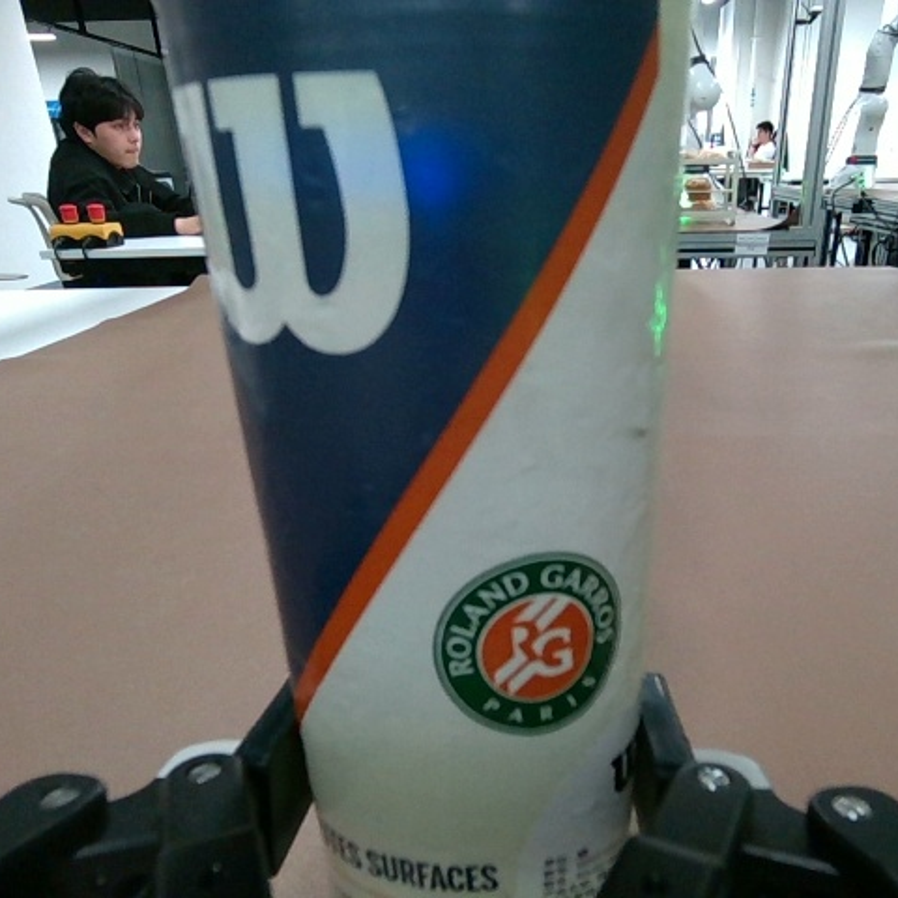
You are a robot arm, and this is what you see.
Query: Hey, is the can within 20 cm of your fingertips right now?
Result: yes
